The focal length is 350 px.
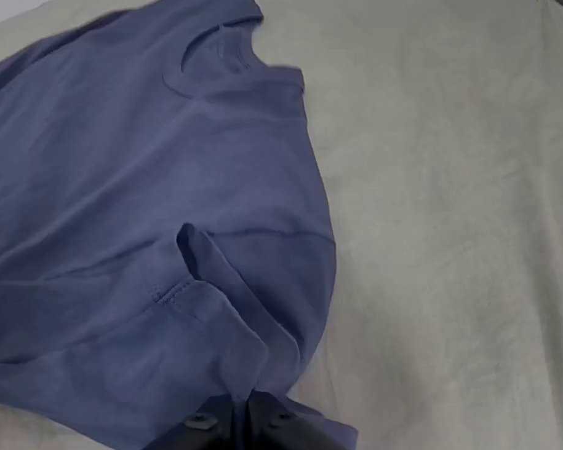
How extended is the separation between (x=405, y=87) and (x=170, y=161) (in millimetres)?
204

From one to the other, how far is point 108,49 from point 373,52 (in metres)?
0.278

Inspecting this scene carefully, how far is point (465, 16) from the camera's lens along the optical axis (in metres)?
0.385

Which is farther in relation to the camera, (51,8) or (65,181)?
(51,8)

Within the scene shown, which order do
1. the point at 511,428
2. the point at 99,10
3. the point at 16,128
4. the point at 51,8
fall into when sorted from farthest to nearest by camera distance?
the point at 51,8 > the point at 99,10 > the point at 16,128 > the point at 511,428

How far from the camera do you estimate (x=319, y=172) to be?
0.216m

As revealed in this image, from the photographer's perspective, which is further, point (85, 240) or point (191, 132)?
point (191, 132)

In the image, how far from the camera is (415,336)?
15.7 centimetres

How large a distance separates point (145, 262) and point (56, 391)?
79 millimetres

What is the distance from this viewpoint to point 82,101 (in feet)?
0.895

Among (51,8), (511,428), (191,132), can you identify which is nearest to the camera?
(511,428)

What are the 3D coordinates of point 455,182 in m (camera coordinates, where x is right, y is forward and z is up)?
(0.115, 0.214, 0.029)

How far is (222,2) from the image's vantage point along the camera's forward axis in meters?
0.350

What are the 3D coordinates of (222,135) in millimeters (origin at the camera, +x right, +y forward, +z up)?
(-39, 227, 60)

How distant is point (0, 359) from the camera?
137 mm

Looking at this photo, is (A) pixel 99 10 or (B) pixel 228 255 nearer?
(B) pixel 228 255

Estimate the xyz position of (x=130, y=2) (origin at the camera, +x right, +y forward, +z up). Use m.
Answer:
(-0.251, 0.495, 0.395)

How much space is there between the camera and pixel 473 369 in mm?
146

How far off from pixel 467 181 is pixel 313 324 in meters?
0.146

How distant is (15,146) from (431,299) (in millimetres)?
341

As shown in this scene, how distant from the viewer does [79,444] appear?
0.123 metres

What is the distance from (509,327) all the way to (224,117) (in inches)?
8.71

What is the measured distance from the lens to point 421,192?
0.208 meters
